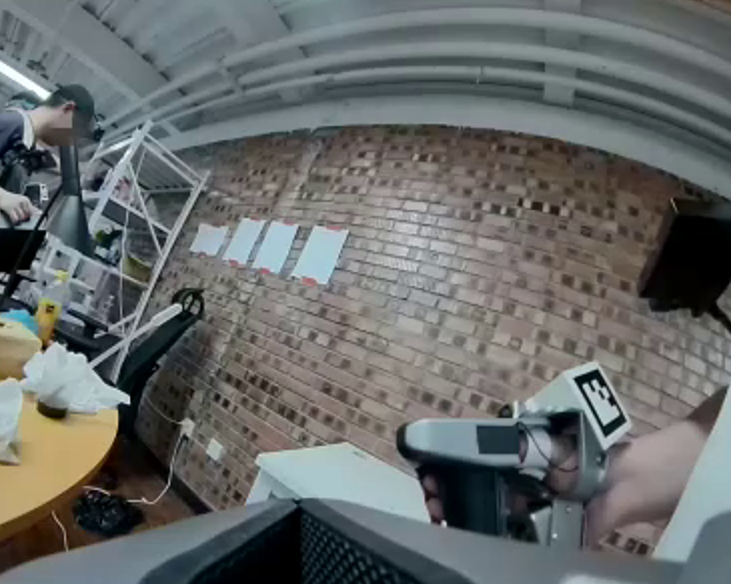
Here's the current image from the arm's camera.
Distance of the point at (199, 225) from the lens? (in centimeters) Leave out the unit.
195.1
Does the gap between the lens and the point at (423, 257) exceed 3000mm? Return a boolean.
false
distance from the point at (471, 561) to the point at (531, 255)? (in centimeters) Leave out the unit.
135.3
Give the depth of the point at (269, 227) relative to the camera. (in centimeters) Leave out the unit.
171.1
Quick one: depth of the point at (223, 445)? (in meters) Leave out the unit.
1.246
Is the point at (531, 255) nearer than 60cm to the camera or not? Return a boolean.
false
